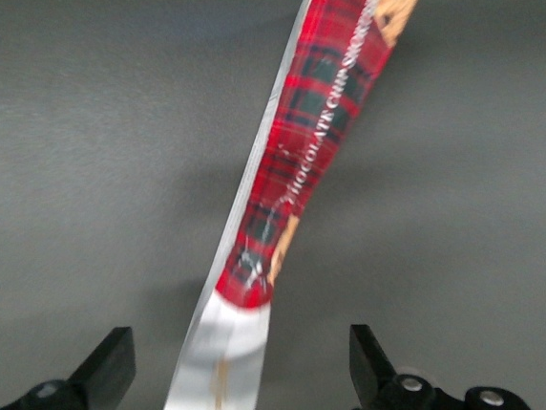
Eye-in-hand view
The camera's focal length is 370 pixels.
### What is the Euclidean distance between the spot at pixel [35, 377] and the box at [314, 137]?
9.2 in

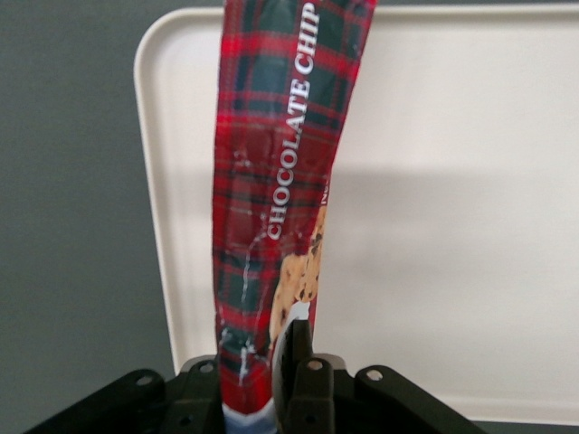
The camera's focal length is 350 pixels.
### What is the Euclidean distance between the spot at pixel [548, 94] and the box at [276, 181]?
7.6 in

